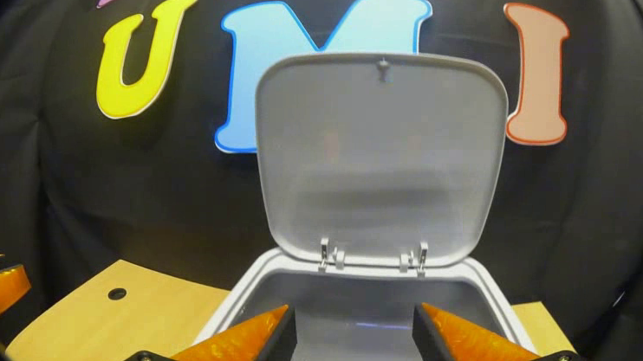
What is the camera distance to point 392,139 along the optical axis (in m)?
0.20

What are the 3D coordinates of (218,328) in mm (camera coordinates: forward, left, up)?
(152, 73, -111)

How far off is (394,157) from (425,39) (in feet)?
0.91

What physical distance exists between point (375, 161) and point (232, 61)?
340 millimetres

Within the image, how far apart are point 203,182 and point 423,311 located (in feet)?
1.47

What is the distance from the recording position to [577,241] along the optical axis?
0.38 meters

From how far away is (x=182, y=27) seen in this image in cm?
40.6

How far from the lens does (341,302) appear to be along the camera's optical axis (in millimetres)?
250

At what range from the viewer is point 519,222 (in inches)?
15.76

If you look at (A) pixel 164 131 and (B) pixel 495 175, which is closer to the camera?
(B) pixel 495 175

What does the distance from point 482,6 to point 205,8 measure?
0.49 meters

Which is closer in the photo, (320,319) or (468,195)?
(468,195)

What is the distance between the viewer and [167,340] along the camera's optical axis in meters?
0.39

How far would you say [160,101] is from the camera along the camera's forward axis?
44.9cm

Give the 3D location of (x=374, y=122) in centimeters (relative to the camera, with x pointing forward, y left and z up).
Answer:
(19.4, -3.8, 4.8)

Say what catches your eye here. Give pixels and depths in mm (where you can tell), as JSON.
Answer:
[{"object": "desk", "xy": [144, 314], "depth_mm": 447}, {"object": "garbage bin", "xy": [353, 357]}]

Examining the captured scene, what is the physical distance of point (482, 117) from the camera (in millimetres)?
174

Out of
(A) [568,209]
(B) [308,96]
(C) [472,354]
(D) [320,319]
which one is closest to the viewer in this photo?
(C) [472,354]
